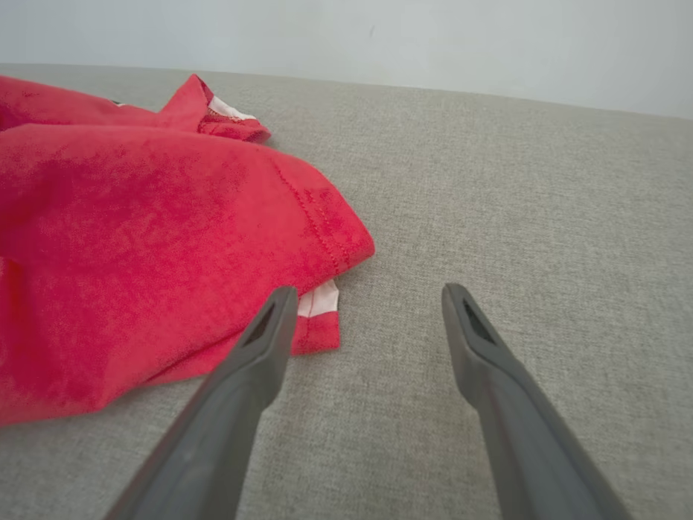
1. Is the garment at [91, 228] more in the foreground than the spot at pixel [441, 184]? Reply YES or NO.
YES
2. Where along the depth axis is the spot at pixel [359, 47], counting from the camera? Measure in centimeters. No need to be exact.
47 centimeters.
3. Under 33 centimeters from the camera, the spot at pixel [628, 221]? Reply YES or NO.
YES
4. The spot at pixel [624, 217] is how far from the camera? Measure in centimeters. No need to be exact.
Maybe 18 centimeters.
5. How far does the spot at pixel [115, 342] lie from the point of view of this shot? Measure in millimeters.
Depth: 136 millimeters.
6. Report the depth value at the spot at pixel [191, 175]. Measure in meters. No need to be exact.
Around 0.15 meters.
